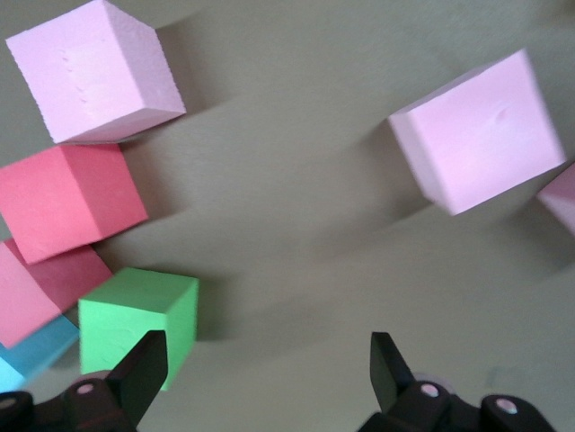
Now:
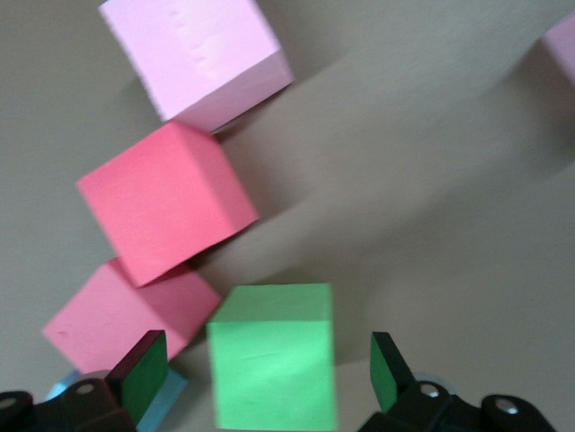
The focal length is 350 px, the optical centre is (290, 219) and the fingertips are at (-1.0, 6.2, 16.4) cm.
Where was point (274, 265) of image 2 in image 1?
[159, 255]
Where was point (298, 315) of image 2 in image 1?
[149, 304]
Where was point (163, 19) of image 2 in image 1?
[57, 62]
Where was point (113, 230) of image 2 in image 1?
[10, 218]
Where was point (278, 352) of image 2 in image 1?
[130, 329]
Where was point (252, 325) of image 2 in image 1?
[111, 307]
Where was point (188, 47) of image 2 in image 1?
[75, 89]
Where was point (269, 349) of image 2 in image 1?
[123, 326]
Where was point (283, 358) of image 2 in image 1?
[134, 334]
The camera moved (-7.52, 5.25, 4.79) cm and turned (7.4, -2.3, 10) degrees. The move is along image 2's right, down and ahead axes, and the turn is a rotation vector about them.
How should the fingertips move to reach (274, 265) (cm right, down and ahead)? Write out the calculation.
In image 1: (159, 255)
Lens distortion: small
With the camera's turn undone = (159, 255) rotated by (-7.4, 2.3, -10) degrees = (184, 322)
Parallax in x = 184 - 274 = -90 px
Pixels from centre = 184 - 290 = -106 px
Depth = (focal length * move right - pixels from centre * move ahead) / parallax = (350 * (-7.52) - (-106) * 4.79) / (-90) = (-2632 - (-507.74)) / (-90) = -2124.26 / (-90) = 23.6 cm
Right of the camera = (x - centre x) * depth / focal length = (274 - 290) * 23.6 / 350 = -1.1 cm
Down from the camera = (y - centre y) * depth / focal length = (265 - 219) * 23.6 / 350 = 3.1 cm
From the fingertips = (right, down, depth) - fingertips = (-1.1, 3.1, 23.6) - (-1.0, 6.2, 16.4) = (-0.1, -3.1, 7.2) cm
Between the fingers? no
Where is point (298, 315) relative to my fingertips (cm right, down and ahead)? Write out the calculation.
In image 1: (149, 304)
Lens distortion: small
With the camera's turn undone = (149, 304) rotated by (-7.4, 2.3, -10) degrees = (180, 375)
Parallax in x = 180 - 298 = -118 px
Pixels from centre = 180 - 290 = -110 px
Depth = (focal length * move right - pixels from centre * move ahead) / parallax = (350 * (-7.52) - (-110) * 4.79) / (-118) = (-2632 - (-526.9)) / (-118) = -2105.1 / (-118) = 17.8 cm
Right of the camera = (x - centre x) * depth / focal length = (298 - 290) * 17.8 / 350 = 0.4 cm
Down from the camera = (y - centre y) * depth / focal length = (315 - 219) * 17.8 / 350 = 4.9 cm
From the fingertips = (right, down, depth) - fingertips = (0.4, 4.9, 17.8) - (-1.0, 6.2, 16.4) = (1.4, -1.3, 1.4) cm
Between the fingers? maybe
